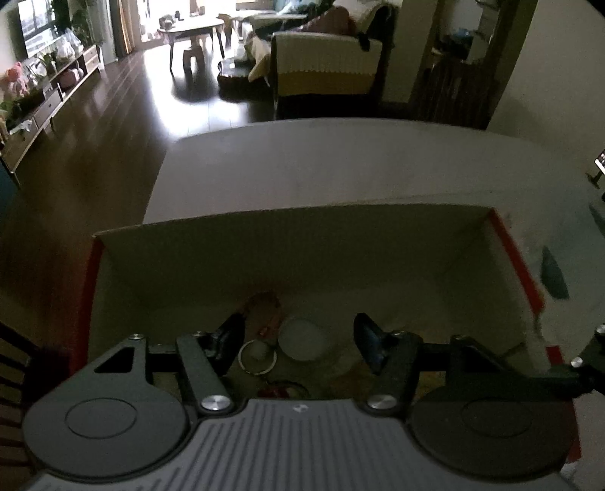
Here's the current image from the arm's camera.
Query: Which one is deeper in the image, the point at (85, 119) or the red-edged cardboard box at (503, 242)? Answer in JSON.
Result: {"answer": "point at (85, 119)"}
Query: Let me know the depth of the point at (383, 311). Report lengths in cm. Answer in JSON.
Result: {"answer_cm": 23.8}
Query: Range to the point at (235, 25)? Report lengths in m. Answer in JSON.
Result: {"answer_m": 2.772}
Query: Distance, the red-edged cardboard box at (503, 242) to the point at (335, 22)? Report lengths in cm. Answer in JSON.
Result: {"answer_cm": 185.0}
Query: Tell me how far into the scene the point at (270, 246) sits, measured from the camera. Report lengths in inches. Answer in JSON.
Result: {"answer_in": 7.1}
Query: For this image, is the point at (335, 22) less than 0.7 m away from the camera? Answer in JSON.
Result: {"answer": false}
